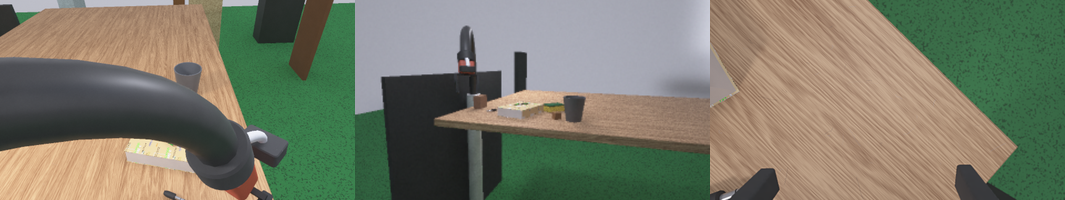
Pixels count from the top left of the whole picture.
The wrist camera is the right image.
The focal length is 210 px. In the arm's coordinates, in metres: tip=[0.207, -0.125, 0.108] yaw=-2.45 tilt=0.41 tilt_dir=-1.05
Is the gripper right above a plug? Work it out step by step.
Plug: pixel (722, 195)
Spot straight below the gripper: (870, 144)
Gap right in the picture ~ -0.113 m
Gap up in the picture ~ -0.035 m
Picture right, in the arm's axes = (cos(yaw), sin(yaw)) = (cos(-2.45), sin(-2.45)) = (-0.770, -0.638)
Picture up, in the arm's axes = (-sin(yaw), cos(yaw)) = (0.638, -0.770)
Move = gap right * picture right + gap up * picture up = -0.113 * (-0.770, -0.638) + (-0.035) * (0.638, -0.770) = (0.065, 0.099) m
Target = tip + move = (0.207, -0.125) + (0.065, 0.099) = (0.272, -0.026) m
Length of the move = sqrt(0.065**2 + 0.099**2) = 0.118 m
Lined up (within 0.02 m)? 0.118 >= 0.02, so no
